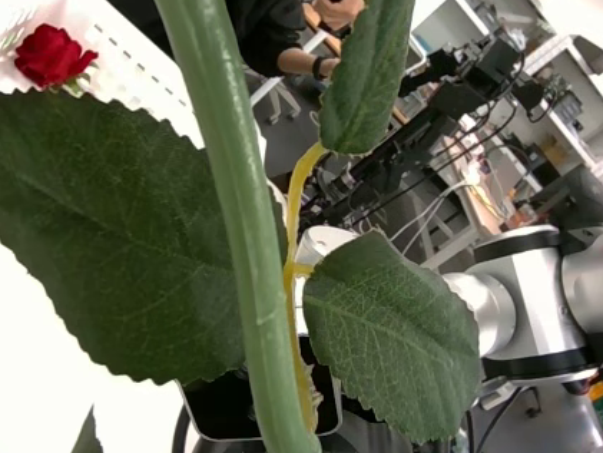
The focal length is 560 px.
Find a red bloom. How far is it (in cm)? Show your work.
Position in the image: (47, 55)
Endpoints: (30, 78), (70, 39)
Span in the image = √((70 − 30)² + (78 − 39)²) = 56 px
True span ≈ 7.2 cm
Depth = focal length × true span / span in the image = 560 × 7.2 / 56 = 72.0 cm
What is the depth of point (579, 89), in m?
4.747
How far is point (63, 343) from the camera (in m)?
0.508
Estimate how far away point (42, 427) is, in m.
0.444
